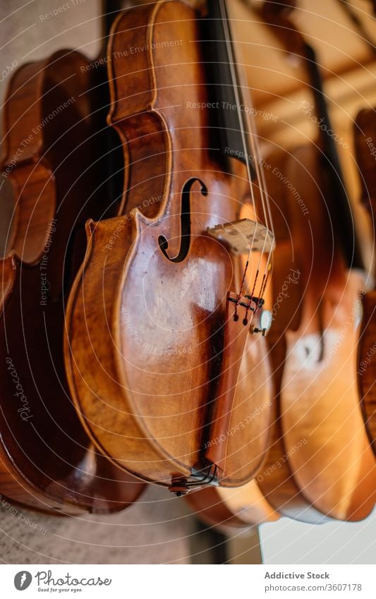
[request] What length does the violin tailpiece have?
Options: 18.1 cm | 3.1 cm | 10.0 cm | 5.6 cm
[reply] 10.0 cm
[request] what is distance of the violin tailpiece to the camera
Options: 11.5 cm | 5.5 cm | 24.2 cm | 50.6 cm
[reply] 50.6 cm
